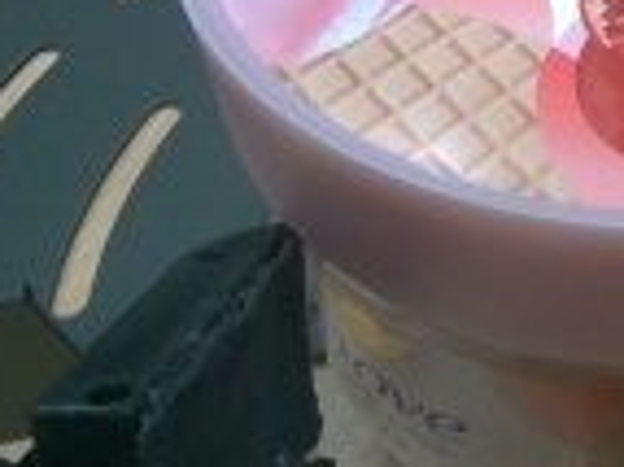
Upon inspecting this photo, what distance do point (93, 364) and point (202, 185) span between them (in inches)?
5.48

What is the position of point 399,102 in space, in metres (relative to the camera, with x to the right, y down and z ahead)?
(0.007, -0.010, 0.075)

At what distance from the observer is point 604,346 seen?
0.239ft

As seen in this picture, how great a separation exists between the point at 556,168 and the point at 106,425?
36mm

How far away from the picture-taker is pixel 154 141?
22.5cm

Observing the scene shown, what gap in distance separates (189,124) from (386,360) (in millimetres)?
139

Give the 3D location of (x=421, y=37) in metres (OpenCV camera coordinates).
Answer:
(0.009, -0.016, 0.078)

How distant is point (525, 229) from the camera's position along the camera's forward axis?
0.215ft

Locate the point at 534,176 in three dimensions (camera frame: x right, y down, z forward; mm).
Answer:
(16, -4, 68)

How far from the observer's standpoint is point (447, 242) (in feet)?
0.233

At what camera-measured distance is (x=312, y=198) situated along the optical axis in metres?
0.082

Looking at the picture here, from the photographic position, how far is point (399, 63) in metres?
0.077

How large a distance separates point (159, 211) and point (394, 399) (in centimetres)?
12.0

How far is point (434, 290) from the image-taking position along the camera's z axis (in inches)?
3.05

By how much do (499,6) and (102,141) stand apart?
160mm

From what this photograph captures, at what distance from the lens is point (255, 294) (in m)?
0.084

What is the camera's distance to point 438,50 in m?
0.077

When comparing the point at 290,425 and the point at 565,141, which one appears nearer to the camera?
the point at 565,141

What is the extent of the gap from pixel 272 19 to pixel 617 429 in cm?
4.7
